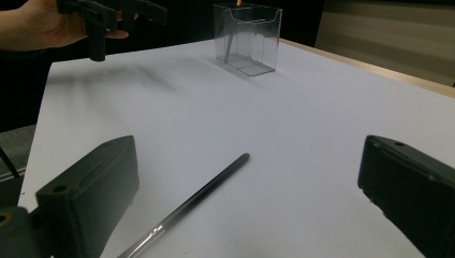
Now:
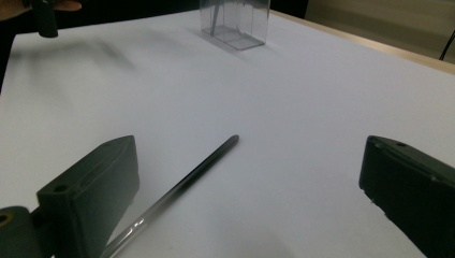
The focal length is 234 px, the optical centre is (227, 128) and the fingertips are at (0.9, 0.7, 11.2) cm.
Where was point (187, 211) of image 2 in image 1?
[201, 220]
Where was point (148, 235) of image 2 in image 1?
[167, 241]
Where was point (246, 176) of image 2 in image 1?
[255, 191]
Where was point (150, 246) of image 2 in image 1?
[168, 250]
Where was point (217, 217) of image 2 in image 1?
[228, 227]
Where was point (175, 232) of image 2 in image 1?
[190, 239]
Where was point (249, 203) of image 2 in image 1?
[257, 215]
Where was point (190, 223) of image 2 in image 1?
[203, 231]
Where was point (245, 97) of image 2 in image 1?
[255, 118]
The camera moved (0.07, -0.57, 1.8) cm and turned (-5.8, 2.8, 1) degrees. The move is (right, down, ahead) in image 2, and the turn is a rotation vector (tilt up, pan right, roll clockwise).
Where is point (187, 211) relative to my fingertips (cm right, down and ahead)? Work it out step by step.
Same point in image 1: (201, 220)
Lens distortion: small
Corrected for the turn = (201, 220) rotated by (5.8, -2.8, -1) degrees = (192, 195)
Shift in y = 195 - 211 = -16 px
Pixels from centre = 195 - 128 = 67 px
Depth = (focal length · move down - pixels from centre · move ahead) / shift = (234 · (-0.57) - 67 · 1.8) / (-16) = (-133.38 - 120.6) / (-16) = -253.98 / (-16) = 15.9 cm
Right of the camera = (x - centre x) · depth / focal length = (187 - 227) · 15.9 / 234 = -2.7 cm
Down from the camera = (y - centre y) · depth / focal length = (211 - 128) · 15.9 / 234 = 5.6 cm
From the fingertips = (right, down, depth) - fingertips = (-2.7, 5.6, 15.9) - (0.9, 0.7, 11.2) = (-3.6, 4.9, 4.7) cm
Would closing now pinch that exact spot? no
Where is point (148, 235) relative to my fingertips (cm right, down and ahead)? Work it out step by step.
Same point in image 1: (167, 241)
Lens distortion: small
Corrected for the turn = (167, 241) rotated by (5.8, -2.8, -1) degrees = (159, 215)
Shift in y = 215 - 235 = -20 px
Pixels from centre = 215 - 128 = 87 px
Depth = (focal length · move down - pixels from centre · move ahead) / shift = (234 · (-0.57) - 87 · 1.8) / (-20) = (-133.38 - 156.6) / (-20) = -289.98 / (-20) = 14.5 cm
Right of the camera = (x - centre x) · depth / focal length = (148 - 227) · 14.5 / 234 = -4.9 cm
Down from the camera = (y - centre y) · depth / focal length = (235 - 128) · 14.5 / 234 = 6.6 cm
From the fingertips = (right, down, depth) - fingertips = (-4.9, 6.6, 14.5) - (0.9, 0.7, 11.2) = (-5.8, 5.9, 3.3) cm
Would closing now pinch that exact spot? no
